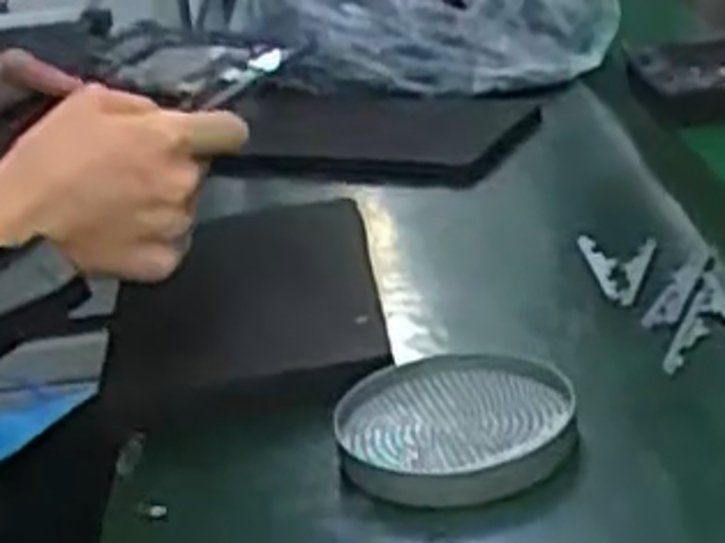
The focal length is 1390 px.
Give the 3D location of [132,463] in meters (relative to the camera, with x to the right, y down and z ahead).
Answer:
(-0.113, 0.094, 0.698)

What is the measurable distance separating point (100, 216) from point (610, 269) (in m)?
0.330

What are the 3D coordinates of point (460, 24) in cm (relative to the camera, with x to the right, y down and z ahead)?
(8.8, -22.1, 123.1)

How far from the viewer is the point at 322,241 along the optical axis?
2.952 feet

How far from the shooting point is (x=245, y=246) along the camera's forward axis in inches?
36.17

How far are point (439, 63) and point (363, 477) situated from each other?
635mm

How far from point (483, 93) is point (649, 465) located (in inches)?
24.01

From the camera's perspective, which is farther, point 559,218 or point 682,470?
point 559,218

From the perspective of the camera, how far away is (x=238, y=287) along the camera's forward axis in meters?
0.859

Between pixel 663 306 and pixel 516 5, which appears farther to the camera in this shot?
pixel 516 5

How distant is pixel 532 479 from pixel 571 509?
2.5 cm

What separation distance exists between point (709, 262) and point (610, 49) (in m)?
0.491

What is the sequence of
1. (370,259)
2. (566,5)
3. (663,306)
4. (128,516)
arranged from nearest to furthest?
(128,516), (663,306), (370,259), (566,5)

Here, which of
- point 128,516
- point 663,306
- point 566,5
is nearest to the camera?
point 128,516

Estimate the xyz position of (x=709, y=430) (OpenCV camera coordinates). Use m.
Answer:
(0.165, 0.076, 0.655)

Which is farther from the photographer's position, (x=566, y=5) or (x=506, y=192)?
(x=566, y=5)

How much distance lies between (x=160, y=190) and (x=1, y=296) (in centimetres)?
9.6

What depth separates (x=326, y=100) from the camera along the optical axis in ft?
3.996

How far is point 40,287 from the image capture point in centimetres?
60.0

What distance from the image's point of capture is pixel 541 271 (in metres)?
0.893

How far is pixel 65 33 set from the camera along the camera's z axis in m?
1.321

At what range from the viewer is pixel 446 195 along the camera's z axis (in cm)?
103.7

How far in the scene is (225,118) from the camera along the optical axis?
26.53 inches
